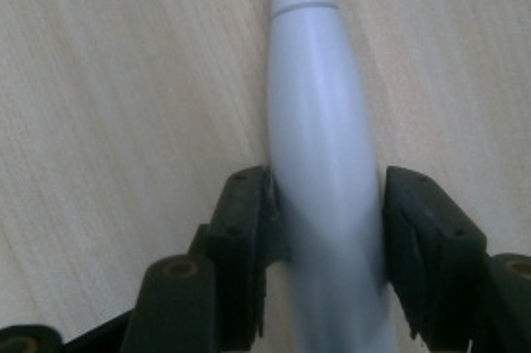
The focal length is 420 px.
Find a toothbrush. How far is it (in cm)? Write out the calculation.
Position in the image: (323, 159)
Opposite edges: (277, 178), (375, 166)
Size in the image = √((375 − 277)² + (178 − 166)²) = 99 px
Real size ≈ 2.1 cm
Depth = focal length × real size / size in the image = 420 × 2.1 / 99 = 8.9 cm
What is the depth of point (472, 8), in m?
0.117
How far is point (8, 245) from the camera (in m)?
0.117
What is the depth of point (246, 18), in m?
0.115
